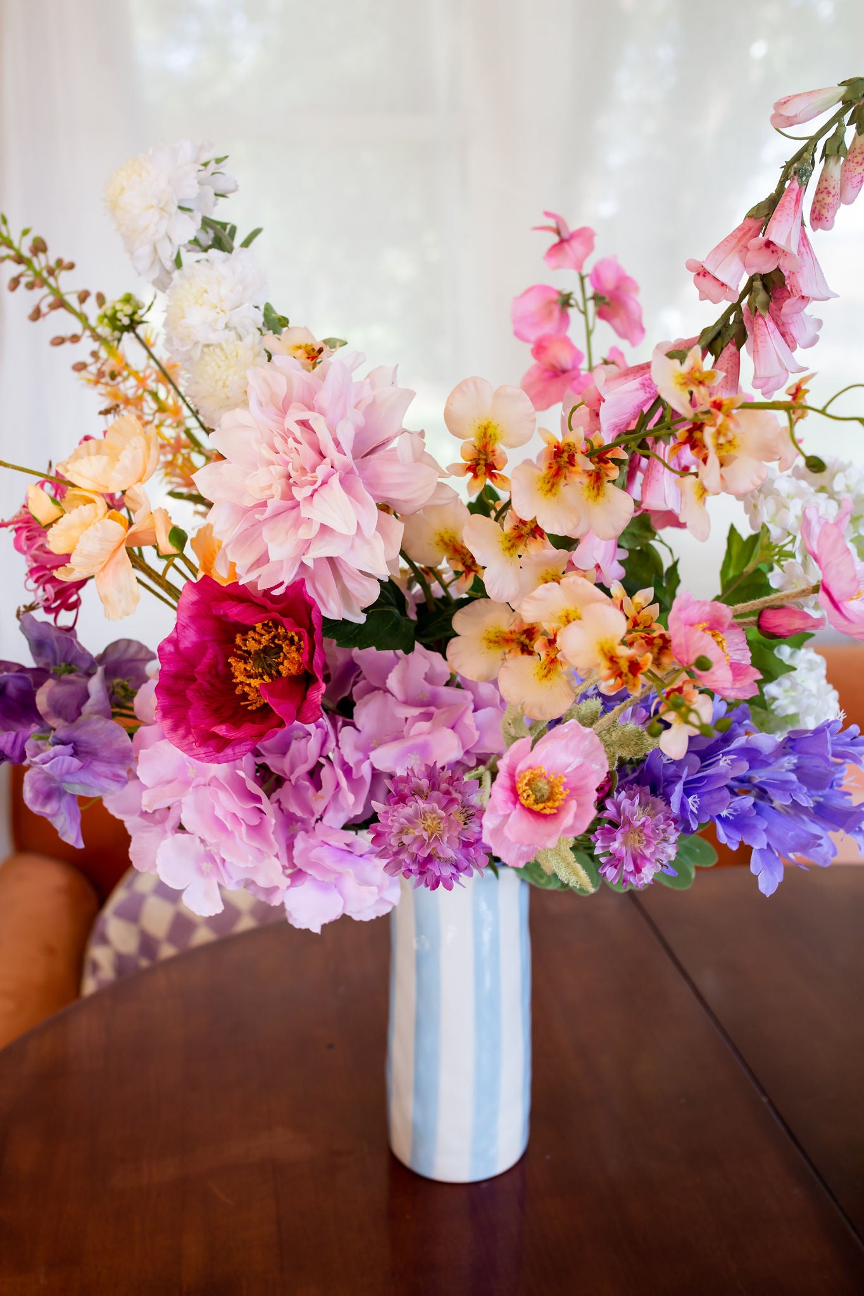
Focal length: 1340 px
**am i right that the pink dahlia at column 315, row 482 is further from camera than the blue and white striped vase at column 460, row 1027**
No

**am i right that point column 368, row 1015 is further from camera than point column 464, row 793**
Yes

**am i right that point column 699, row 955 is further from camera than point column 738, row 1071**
Yes

